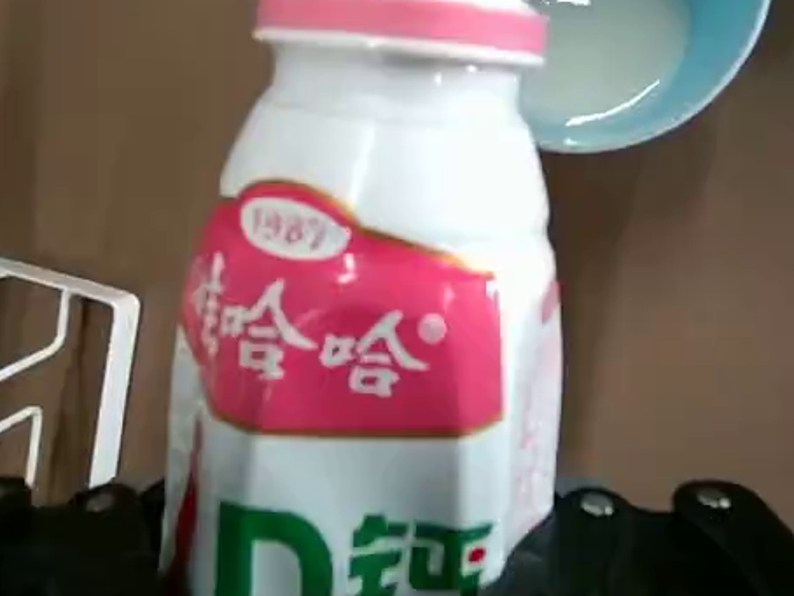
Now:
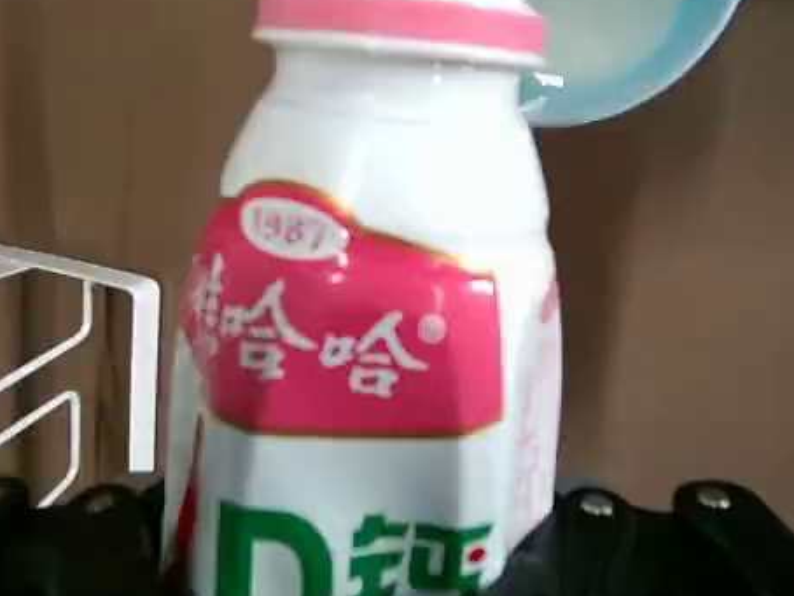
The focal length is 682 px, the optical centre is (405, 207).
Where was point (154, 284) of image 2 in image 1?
[135, 299]
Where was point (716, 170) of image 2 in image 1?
[701, 217]
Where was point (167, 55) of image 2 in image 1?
[172, 71]
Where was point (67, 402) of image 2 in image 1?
[29, 418]
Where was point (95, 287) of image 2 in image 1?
[73, 298]
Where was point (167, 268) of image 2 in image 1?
[149, 283]
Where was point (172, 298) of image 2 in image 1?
[151, 314]
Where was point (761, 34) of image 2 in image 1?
[747, 93]
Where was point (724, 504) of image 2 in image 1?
on the gripper
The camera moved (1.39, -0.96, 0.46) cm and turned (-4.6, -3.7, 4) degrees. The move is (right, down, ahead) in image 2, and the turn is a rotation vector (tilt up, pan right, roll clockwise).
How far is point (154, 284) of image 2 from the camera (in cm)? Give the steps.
Match in image 1: (135, 299)
Lens distortion: small
Without the rotation = (135, 299) rotated by (4.6, 3.7, -4) degrees = (192, 259)
Parallax in x = 192 - 154 = 38 px
Pixels from centre = 192 - 405 = -213 px
Depth = (focal length * move right - pixels from centre * move ahead) / parallax = (682 * 1.39 - (-213) * 0.46) / 38 = (947.98 - (-97.98)) / 38 = 1045.96 / 38 = 27.5 cm
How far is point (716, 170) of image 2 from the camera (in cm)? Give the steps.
Match in image 1: (701, 217)
Lens distortion: small
Without the rotation = (701, 217) rotated by (4.6, 3.7, -4) degrees = (754, 139)
Parallax in x = 754 - 716 = 38 px
Pixels from centre = 754 - 405 = 349 px
Depth = (focal length * move right - pixels from centre * move ahead) / parallax = (682 * 1.39 - 349 * 0.46) / 38 = (947.98 - 160.54) / 38 = 787.44 / 38 = 20.7 cm
